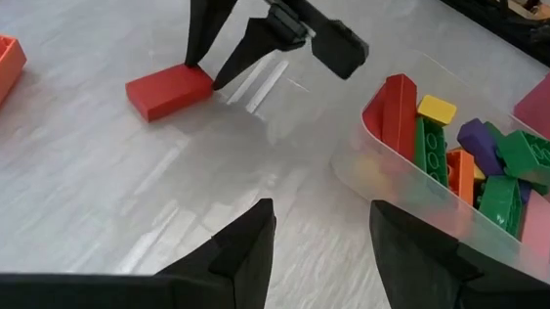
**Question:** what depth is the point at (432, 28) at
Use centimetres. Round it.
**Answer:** 45 cm

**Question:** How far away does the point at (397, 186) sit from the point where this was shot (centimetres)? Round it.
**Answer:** 23 cm

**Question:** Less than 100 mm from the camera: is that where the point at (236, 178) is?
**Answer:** no

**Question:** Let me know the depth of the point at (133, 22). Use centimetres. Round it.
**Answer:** 29 cm

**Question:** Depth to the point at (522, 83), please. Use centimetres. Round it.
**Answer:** 44 cm

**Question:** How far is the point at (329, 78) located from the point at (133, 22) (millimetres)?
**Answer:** 195 mm

